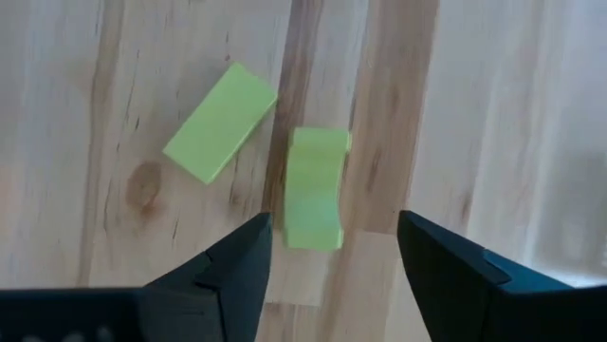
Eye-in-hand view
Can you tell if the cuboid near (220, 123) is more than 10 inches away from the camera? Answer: no
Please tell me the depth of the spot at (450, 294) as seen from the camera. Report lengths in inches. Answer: 2.8 inches
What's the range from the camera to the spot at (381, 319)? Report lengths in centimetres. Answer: 19.4 centimetres
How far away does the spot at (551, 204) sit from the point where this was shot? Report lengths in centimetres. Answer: 20.6 centimetres
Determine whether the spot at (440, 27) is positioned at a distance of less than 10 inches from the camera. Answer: yes
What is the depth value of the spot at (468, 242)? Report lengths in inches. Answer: 3.1 inches
